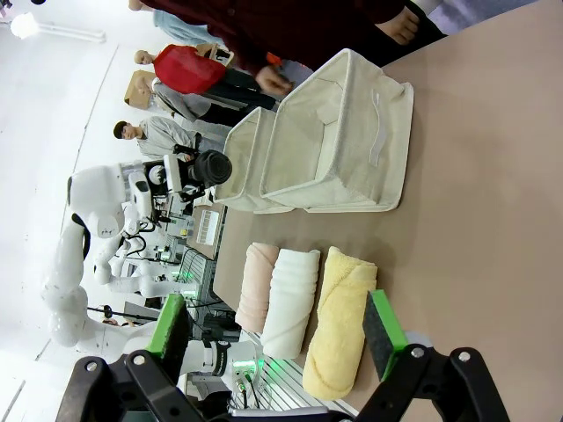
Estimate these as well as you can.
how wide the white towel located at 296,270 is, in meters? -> 0.077
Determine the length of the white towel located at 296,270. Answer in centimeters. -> 20.2
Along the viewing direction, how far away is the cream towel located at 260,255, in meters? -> 0.727
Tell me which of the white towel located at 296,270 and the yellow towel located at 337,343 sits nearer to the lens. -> yellow towel
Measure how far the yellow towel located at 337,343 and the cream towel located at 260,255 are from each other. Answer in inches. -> 13.5
